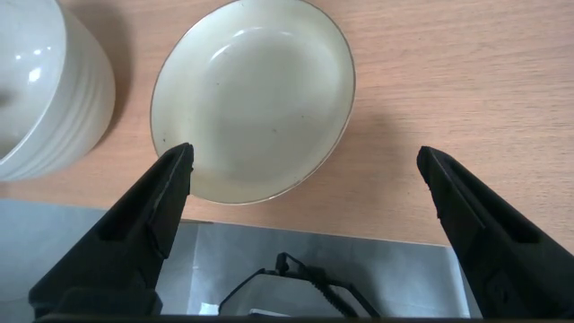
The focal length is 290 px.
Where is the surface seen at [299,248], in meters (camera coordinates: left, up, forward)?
(-0.044, -0.281, 0.944)

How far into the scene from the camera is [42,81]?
27.8 centimetres

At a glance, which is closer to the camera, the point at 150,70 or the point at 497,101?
the point at 497,101

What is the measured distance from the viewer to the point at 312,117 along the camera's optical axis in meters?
0.215

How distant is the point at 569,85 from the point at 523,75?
0.92 inches

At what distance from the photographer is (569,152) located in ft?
0.530

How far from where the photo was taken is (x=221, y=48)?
24.8cm

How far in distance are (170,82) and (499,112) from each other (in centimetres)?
22.8

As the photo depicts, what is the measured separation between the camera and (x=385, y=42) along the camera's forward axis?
21.6 cm

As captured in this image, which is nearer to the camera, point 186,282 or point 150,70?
point 150,70

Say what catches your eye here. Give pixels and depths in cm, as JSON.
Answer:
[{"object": "dish", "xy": [251, 99], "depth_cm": 23.6}]

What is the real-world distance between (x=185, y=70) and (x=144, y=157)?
83 mm

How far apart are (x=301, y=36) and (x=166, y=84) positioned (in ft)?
0.376

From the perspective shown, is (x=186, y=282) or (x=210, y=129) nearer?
(x=210, y=129)

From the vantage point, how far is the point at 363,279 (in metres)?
0.872

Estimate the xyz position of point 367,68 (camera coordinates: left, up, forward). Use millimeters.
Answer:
(-60, 68, 214)

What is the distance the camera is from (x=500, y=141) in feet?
0.570

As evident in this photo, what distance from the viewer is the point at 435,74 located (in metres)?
0.197
